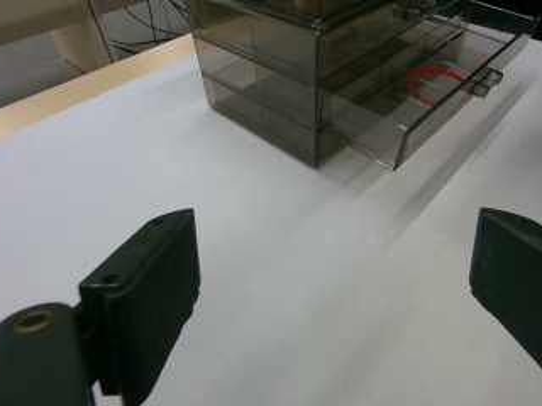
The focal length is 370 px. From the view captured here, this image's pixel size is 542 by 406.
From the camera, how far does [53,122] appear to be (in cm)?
35.9

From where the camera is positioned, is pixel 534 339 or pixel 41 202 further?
pixel 41 202

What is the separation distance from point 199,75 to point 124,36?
1850 mm

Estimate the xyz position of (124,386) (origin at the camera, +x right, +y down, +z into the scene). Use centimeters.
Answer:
(-2.6, 3.3, 6.9)

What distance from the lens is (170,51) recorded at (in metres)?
0.486

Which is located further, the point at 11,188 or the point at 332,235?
the point at 11,188

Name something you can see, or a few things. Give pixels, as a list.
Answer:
- red ring [436,85]

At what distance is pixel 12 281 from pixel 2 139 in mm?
166

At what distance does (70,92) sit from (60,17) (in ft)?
4.033

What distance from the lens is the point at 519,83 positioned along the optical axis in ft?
1.156

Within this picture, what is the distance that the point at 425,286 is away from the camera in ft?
0.698

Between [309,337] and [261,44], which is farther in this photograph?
[261,44]

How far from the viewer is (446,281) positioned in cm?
21.4

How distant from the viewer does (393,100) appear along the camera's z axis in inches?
12.76

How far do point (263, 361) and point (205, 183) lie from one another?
14.4 cm

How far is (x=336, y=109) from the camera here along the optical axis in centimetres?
24.0

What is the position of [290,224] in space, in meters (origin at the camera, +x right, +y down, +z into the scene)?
(0.014, 0.015, 0.254)

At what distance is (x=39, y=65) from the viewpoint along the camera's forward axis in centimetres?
195.4
